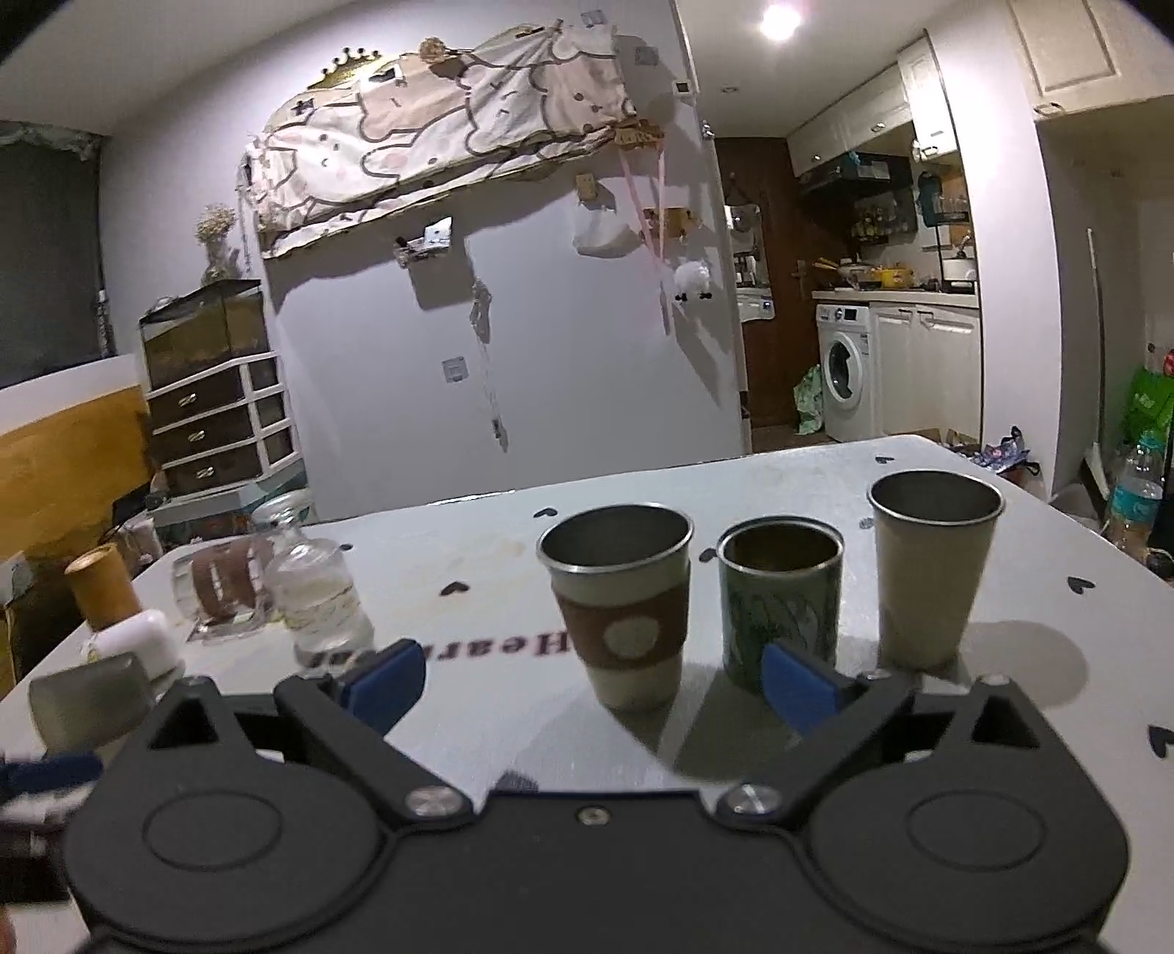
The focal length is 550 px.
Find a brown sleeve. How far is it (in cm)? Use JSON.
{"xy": [624, 602], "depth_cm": 26.2}
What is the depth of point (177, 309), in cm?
95.9
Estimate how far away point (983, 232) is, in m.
1.333
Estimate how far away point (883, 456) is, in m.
0.613
